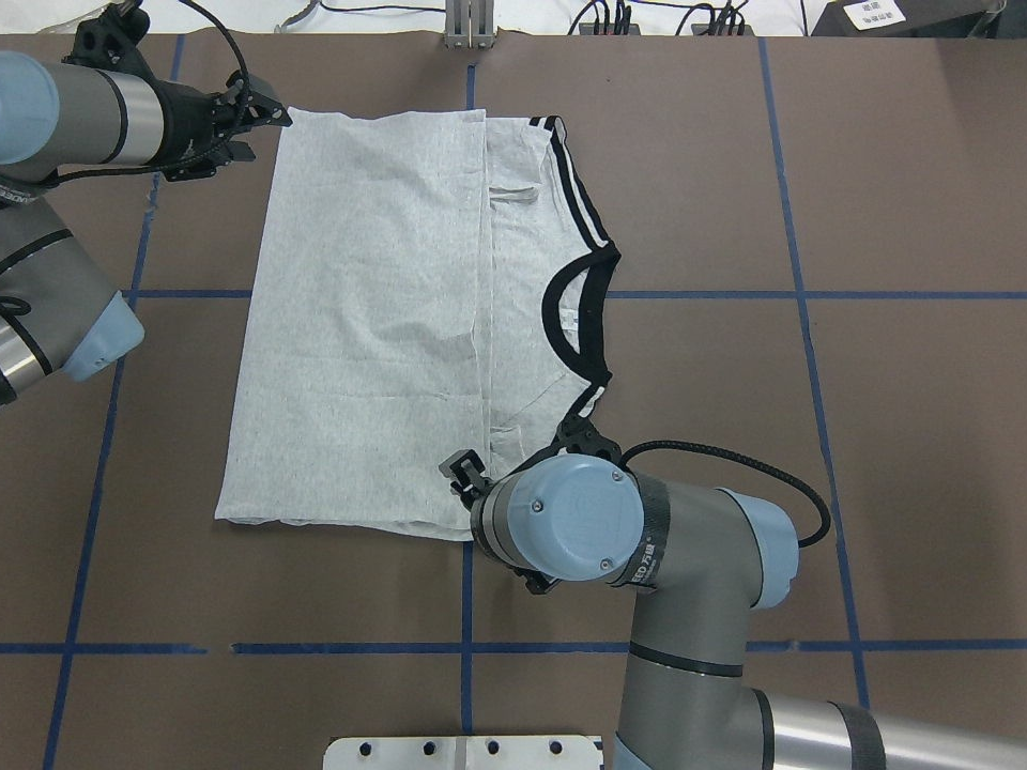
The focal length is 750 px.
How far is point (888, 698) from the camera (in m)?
0.745
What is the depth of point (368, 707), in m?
0.737
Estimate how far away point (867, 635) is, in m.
0.764
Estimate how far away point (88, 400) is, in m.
0.851
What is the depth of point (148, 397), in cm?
84.9
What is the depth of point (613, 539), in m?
0.451
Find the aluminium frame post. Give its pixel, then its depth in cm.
(468, 24), 99.2 cm
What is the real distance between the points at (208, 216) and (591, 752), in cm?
75.0
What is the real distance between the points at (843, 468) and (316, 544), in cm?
58.1
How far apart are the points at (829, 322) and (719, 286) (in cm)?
13.6
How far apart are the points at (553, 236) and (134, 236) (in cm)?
51.9
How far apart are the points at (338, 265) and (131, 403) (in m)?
0.283
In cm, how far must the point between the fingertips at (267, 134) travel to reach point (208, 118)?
13.9
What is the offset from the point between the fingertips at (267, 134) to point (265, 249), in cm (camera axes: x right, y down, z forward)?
-3.3, 10.6, 10.5
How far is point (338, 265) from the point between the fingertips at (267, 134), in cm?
16.7
